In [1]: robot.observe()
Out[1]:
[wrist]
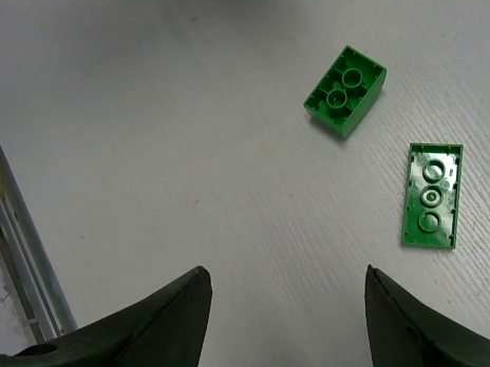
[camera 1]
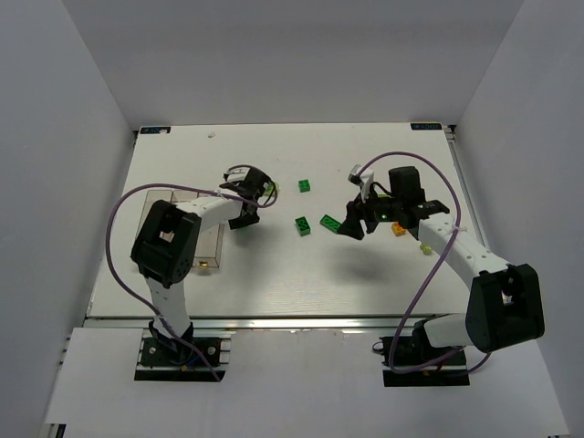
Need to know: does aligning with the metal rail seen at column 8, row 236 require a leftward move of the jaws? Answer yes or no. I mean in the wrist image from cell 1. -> yes
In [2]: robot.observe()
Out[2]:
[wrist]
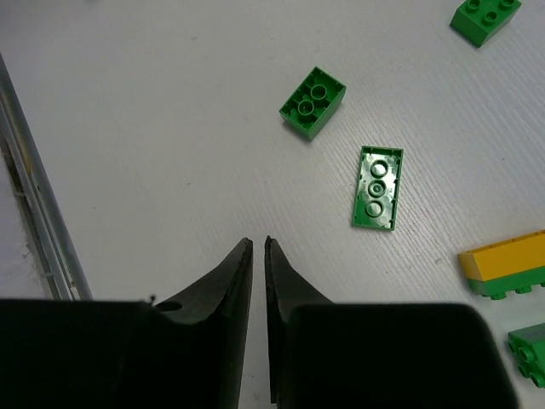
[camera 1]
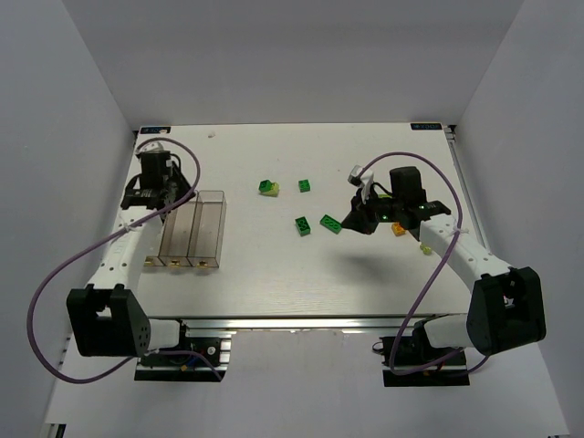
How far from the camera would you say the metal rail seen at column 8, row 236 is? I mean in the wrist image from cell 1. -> approximately 344 mm
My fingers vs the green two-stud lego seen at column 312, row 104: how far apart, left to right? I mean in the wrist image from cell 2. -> 38 mm right
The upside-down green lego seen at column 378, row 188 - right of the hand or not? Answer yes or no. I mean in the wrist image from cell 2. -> yes
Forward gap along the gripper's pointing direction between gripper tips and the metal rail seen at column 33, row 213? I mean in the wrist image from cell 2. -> approximately 129 mm
